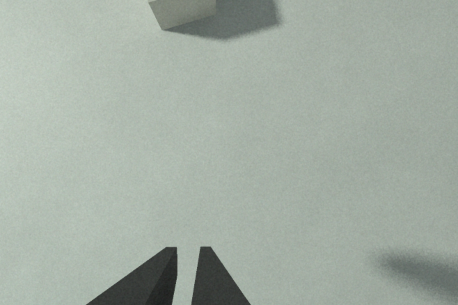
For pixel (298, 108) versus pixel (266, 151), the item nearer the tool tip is pixel (266, 151).
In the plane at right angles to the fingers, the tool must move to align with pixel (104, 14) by 8.3 centimeters left and 16.8 centimeters up.
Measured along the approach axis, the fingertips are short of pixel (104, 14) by 13.9 centimeters.
